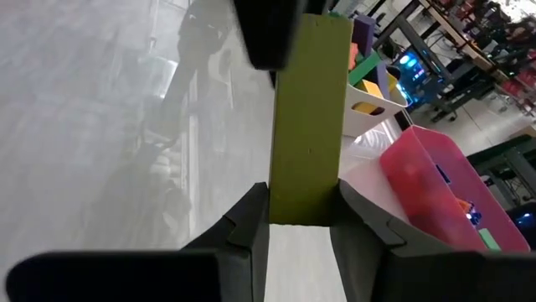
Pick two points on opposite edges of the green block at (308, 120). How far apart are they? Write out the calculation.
Actual size ≈ 2.3 cm
Edge pixels: (275, 117), (341, 123)
Apparent size = sqrt((341 - 275)^2 + (123 - 117)^2) = 66 px
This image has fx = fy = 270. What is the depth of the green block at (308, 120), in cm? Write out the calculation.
Distance = focal length * actual size / apparent size = 270 * 2.3 / 66 = 9.4 cm
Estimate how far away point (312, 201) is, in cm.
9.6
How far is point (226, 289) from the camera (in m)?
0.044
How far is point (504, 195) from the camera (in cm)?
255.8
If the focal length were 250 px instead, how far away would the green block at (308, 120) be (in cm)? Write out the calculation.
Distance = focal length * actual size / apparent size = 250 * 2.3 / 66 = 8.7 cm
